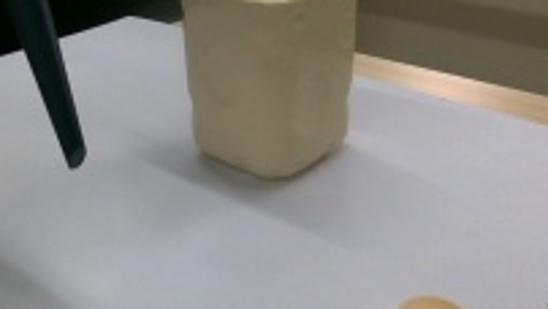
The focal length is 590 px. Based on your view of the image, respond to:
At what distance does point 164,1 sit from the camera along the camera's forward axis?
116.3 cm

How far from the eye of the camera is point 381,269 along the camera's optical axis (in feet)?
0.93

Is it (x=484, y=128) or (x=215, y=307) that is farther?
(x=484, y=128)

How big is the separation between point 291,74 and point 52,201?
157mm

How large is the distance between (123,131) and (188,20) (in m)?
0.12

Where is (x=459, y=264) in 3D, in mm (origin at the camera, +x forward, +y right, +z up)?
(287, 88, -53)

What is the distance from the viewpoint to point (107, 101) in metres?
0.47

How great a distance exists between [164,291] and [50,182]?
0.13 meters

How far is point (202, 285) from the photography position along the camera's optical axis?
27.2 centimetres

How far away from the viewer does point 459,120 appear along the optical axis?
42.4 centimetres

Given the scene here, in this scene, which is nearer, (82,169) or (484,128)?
(82,169)

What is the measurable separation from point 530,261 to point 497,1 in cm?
129.8

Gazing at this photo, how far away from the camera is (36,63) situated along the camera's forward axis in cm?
22.1

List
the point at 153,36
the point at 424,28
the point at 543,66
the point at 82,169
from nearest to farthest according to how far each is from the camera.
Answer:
the point at 82,169
the point at 153,36
the point at 543,66
the point at 424,28

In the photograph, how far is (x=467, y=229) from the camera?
313mm

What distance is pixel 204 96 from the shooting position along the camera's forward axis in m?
0.35

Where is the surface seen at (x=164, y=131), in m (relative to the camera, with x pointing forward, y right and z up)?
(0.419, -0.079, 0.016)

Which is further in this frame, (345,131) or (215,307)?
(345,131)

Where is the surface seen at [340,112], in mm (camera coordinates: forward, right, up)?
(366, 39, 25)

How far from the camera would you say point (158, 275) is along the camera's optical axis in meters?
0.28

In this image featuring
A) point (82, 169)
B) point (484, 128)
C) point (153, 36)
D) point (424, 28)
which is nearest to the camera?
point (82, 169)

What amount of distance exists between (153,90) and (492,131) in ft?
0.85

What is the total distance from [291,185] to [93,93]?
219 mm
